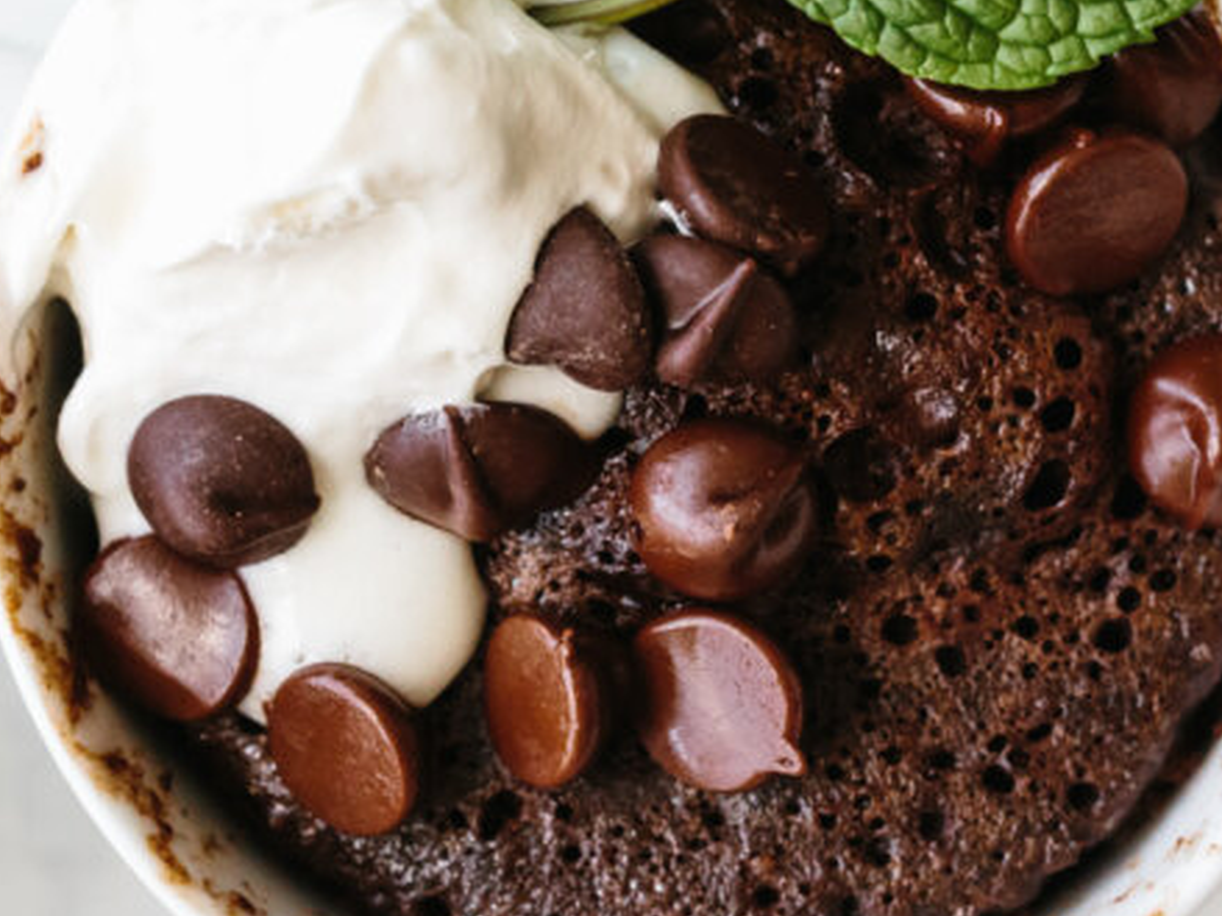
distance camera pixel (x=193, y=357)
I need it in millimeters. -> Approx. 198mm
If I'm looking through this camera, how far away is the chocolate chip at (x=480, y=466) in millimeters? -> Approx. 194mm
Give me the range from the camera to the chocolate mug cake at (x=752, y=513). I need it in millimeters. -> Approx. 191mm
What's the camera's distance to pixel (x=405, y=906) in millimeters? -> Approx. 210mm
